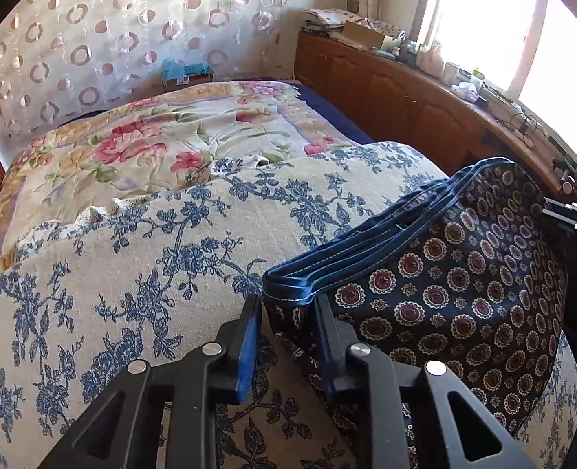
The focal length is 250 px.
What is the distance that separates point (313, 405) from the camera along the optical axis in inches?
3.87

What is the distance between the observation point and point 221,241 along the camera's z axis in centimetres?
14.6

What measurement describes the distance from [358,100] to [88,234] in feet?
4.981

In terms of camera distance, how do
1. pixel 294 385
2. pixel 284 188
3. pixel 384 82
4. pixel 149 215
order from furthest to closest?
pixel 384 82 > pixel 284 188 > pixel 149 215 > pixel 294 385

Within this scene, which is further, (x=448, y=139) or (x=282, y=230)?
(x=448, y=139)

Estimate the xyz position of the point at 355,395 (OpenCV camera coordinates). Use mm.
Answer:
(20, 47, 62)

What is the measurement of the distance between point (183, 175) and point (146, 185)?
0.328 feet

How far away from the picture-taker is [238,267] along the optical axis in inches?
5.45

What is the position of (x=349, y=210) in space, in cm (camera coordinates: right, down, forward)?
(4.4, -1.7, 18.0)

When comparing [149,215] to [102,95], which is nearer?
[149,215]

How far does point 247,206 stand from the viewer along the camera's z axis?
0.165m

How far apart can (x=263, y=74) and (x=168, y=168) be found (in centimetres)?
139.2

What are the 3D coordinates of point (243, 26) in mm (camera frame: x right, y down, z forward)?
(-292, -1372, 1213)

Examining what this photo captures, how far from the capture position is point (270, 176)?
0.614 ft

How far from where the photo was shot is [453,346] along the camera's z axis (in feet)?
0.362

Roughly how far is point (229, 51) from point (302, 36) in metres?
0.546

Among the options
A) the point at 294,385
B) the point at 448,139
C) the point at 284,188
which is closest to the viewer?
the point at 294,385

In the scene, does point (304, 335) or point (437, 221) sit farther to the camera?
point (437, 221)

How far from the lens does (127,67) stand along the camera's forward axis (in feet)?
3.440

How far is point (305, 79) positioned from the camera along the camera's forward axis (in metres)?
1.581

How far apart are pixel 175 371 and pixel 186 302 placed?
57 mm

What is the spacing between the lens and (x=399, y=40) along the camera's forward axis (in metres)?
1.080

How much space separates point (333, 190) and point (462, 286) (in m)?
0.118
